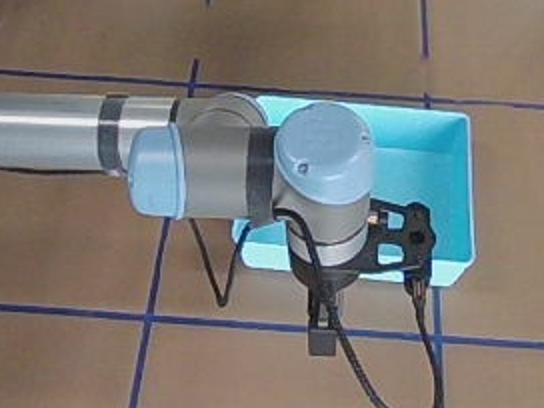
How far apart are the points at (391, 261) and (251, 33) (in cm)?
73.7
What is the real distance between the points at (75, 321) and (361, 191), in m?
0.618
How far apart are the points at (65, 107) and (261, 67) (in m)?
0.585
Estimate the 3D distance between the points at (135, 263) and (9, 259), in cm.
18.4
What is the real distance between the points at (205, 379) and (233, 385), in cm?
3.8
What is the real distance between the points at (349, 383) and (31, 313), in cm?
44.8
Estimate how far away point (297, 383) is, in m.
0.973
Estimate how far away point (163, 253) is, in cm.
107.9
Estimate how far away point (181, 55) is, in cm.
129.5
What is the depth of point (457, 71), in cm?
127.4
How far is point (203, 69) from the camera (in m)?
1.267
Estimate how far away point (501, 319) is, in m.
1.027
